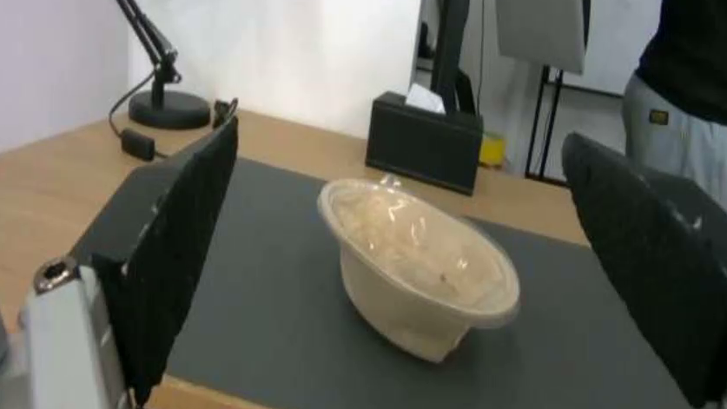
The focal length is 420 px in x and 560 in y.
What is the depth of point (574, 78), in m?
2.79
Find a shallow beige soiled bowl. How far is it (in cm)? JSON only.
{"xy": [419, 267], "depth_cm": 43.9}
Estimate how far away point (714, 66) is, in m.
1.19
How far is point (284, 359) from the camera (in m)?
0.35
